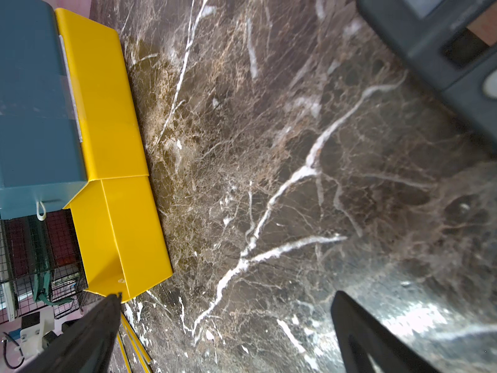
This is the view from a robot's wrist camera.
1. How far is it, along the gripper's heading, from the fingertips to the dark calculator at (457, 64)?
2.8 cm
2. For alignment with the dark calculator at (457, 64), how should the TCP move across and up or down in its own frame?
8.8 cm right; 9.1 cm up
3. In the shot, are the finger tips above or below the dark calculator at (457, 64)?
below
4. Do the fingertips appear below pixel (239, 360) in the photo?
no
